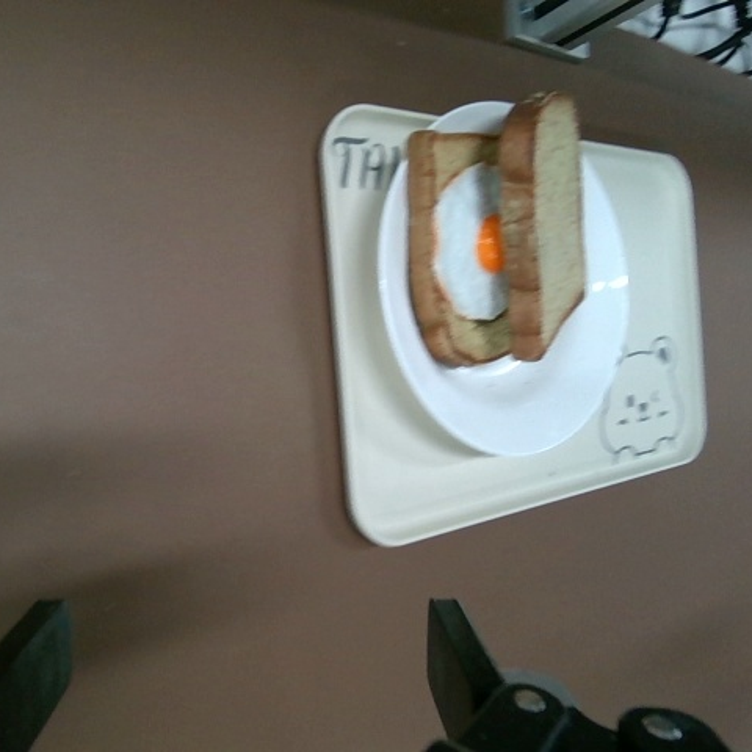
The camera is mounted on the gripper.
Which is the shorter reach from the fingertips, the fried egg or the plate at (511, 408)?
The fingertips lie closer to one of the fried egg and the plate: the fried egg.
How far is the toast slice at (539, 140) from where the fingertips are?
The gap between the jaw tips and the toast slice at (539, 140) is about 28.7 centimetres.
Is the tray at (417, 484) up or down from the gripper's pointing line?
For pointing at the tray at (417, 484), the required vertical shift in the gripper's own frame is down.
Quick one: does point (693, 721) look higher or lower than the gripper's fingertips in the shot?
Point (693, 721) is lower in the shot.
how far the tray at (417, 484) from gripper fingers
Distance from the claw tips to the tray is estimated at 24.1 centimetres.
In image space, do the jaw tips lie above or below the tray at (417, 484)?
In the image, the jaw tips are below the tray at (417, 484).
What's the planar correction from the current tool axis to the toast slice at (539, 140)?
The in-plane displacement from the gripper axis to the toast slice at (539, 140) amounts to 14.4 centimetres right and 17.7 centimetres up.
